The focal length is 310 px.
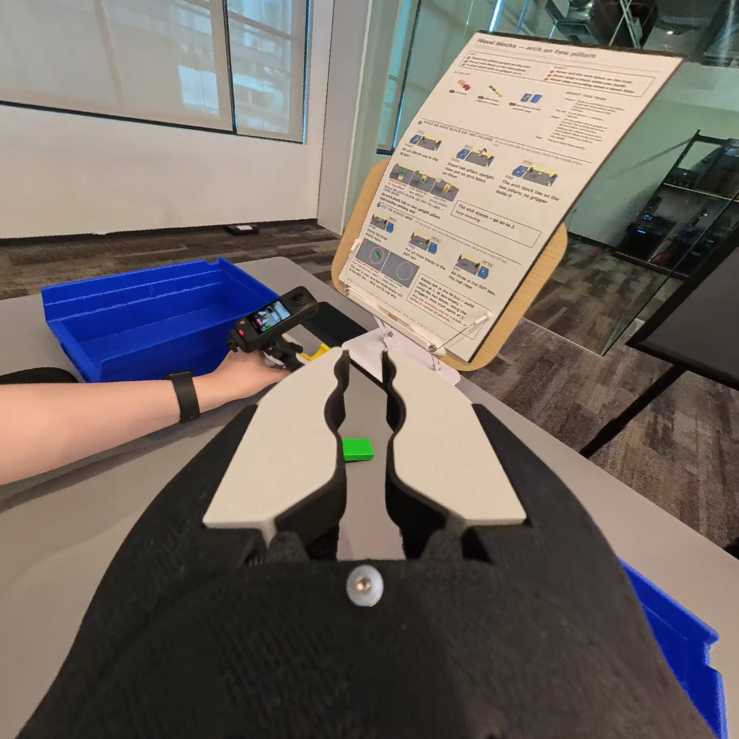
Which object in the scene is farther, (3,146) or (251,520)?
(3,146)

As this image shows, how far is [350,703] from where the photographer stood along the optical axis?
39 millimetres

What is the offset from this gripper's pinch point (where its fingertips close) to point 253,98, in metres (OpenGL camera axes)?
(-0.974, 2.278, -2.471)

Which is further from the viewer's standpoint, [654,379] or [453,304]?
[654,379]

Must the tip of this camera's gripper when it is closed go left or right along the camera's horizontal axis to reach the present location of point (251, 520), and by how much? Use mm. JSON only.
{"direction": "left", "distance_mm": 23}

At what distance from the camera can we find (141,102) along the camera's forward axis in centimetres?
216.0

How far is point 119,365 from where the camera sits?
39.5 centimetres

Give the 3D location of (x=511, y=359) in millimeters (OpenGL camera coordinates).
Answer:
(980, 68, -2142)

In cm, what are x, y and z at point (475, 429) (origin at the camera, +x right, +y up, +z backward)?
(3.0, -1.7, -8.7)

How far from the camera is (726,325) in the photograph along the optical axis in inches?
24.31

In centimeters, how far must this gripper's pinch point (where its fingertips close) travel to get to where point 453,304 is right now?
35.0

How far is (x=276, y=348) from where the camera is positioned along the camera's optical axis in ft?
1.425

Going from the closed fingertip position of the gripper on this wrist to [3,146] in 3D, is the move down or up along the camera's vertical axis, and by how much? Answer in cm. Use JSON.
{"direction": "up", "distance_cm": 129.0}

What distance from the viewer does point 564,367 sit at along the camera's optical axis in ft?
7.199

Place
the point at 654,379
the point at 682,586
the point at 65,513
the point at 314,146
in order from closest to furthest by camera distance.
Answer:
1. the point at 65,513
2. the point at 682,586
3. the point at 654,379
4. the point at 314,146

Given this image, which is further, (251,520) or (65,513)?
(65,513)

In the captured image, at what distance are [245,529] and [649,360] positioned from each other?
3.395 m

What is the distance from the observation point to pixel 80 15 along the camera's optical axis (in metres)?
1.797

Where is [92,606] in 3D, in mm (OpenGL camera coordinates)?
(-46, -39, -51)

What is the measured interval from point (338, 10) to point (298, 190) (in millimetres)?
1390

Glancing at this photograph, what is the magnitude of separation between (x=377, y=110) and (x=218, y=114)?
1477 millimetres

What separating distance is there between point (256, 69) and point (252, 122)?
357 mm

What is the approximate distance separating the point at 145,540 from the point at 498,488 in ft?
0.242

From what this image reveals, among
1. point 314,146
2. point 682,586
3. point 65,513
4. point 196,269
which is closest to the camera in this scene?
point 65,513

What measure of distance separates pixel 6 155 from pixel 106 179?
18.23 inches

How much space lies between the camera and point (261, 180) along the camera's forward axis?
2957 millimetres

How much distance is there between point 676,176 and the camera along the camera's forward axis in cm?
471.0
